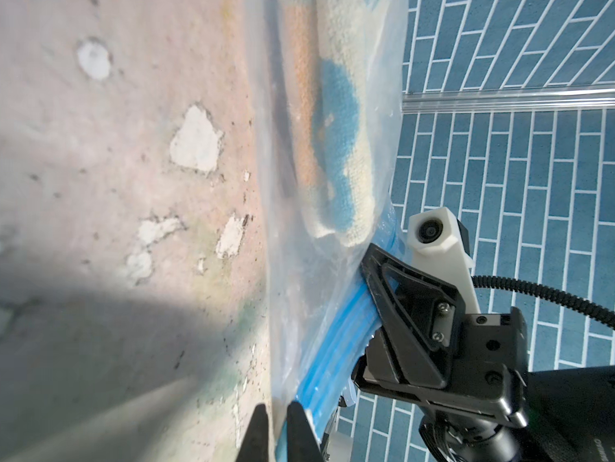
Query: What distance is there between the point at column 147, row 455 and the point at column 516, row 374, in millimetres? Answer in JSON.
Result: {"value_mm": 171}
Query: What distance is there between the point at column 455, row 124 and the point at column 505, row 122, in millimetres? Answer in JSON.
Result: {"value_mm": 103}
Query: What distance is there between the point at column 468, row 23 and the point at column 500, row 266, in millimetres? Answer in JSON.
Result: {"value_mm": 466}
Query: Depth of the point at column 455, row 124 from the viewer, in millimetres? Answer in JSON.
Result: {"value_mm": 756}
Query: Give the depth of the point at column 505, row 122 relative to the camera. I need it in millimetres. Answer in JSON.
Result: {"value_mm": 729}
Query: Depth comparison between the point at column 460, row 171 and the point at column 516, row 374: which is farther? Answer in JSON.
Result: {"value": "point at column 460, row 171"}
